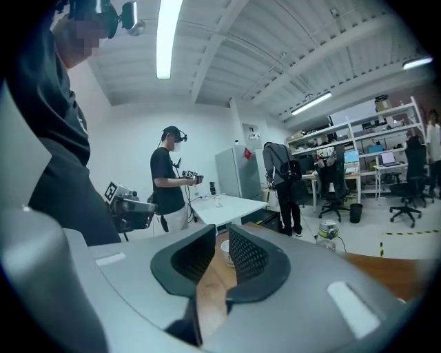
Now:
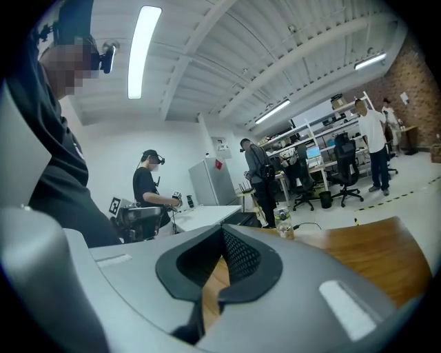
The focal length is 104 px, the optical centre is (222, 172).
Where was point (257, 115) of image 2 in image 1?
[294, 105]
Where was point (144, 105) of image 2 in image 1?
[173, 86]
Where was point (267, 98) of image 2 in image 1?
[306, 88]
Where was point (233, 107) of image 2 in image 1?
[268, 93]
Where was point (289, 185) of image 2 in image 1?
[320, 188]
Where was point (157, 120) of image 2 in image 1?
[187, 103]
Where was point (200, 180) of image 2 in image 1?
[225, 168]
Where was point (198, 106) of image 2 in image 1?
[231, 90]
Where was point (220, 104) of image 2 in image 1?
[254, 89]
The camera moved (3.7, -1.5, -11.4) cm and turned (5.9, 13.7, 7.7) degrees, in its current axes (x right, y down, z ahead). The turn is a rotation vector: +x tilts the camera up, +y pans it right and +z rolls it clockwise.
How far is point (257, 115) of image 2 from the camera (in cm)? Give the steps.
In image 1: (294, 105)
Lens distortion: too large to triangulate
Depth by eye ≈ 332.2 cm
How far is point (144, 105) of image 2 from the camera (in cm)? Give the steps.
In image 1: (173, 86)
Lens distortion: too large to triangulate
Depth by eye ≈ 151.6 cm
